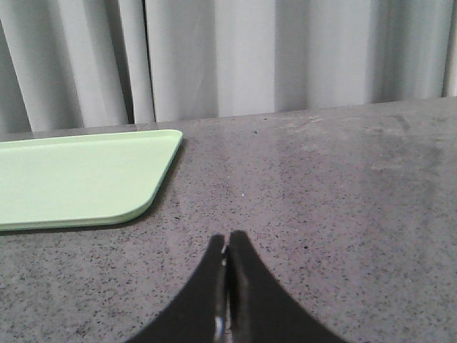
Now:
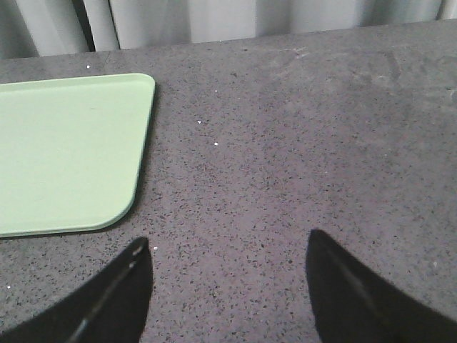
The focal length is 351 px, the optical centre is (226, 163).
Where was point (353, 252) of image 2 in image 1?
[374, 240]
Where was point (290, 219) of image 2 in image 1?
[306, 218]
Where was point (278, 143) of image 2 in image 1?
[294, 170]
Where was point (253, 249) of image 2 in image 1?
[266, 238]
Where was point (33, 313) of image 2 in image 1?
[35, 285]
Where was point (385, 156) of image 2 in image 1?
[401, 175]
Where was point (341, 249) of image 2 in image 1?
on the gripper
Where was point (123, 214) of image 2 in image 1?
[140, 211]
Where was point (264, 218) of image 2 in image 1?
[279, 217]
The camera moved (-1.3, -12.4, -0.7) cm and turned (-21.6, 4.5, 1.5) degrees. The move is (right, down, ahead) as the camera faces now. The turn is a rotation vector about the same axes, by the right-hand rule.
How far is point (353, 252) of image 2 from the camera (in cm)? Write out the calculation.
Same point in image 1: (374, 240)
Lens distortion: small
Without the rotation = (374, 240) rotated by (21.6, -4.5, -1.5) degrees = (341, 102)
Shift in y = 102 - 252 = -150 px
Pixels from centre = 102 - 163 = -61 px
Depth = (focal length × move down - pixels from centre × move ahead) / shift = (351 × (-12.4) - (-61) × (-0.7)) / (-150) = (-4352.4 - 42.7) / (-150) = -4395.1 / (-150) = 29.3 cm
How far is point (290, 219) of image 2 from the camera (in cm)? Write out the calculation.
Same point in image 1: (306, 218)
Lens distortion: small
Without the rotation = (306, 218) rotated by (21.6, -4.5, -1.5) degrees = (278, 82)
Shift in y = 82 - 219 = -137 px
Pixels from centre = 82 - 163 = -81 px
Depth = (focal length × move down - pixels from centre × move ahead) / shift = (351 × (-12.4) - (-81) × (-0.7)) / (-137) = (-4352.4 - 56.7) / (-137) = -4409.1 / (-137) = 32.2 cm
